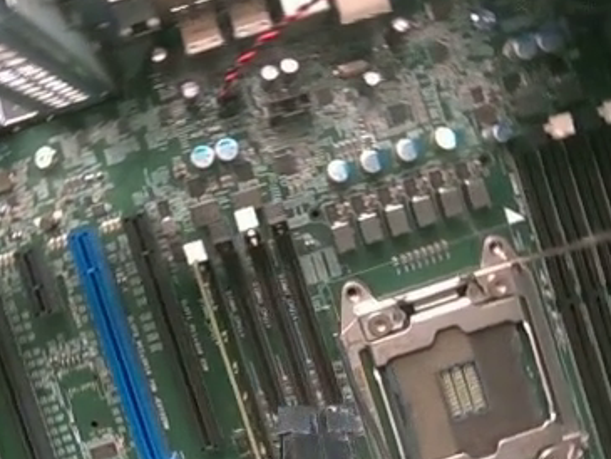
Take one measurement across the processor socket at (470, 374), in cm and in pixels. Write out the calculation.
True size ≈ 7.6 cm
Endpoints: (363, 409), (554, 348)
Size in pixels = √((554 − 363)² + (409 − 348)²) = 201 px
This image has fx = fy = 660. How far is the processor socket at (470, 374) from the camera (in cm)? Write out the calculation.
Depth = focal length × true size / size in pixels = 660 × 7.6 / 201 = 25.0 cm
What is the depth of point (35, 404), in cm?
24.2
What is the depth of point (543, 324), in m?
0.25
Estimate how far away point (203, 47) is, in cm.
22.9
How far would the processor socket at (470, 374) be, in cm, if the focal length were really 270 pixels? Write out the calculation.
Depth = focal length × true size / size in pixels = 270 × 7.6 / 201 = 10.2 cm
